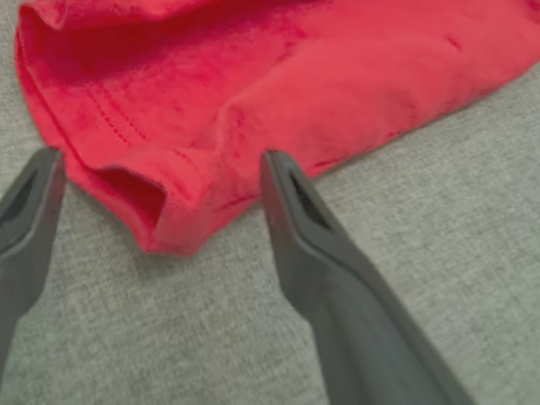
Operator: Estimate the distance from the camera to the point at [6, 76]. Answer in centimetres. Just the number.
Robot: 12.0
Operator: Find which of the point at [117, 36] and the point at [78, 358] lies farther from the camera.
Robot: point at [117, 36]
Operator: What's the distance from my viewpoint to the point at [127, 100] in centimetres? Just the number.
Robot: 12.8
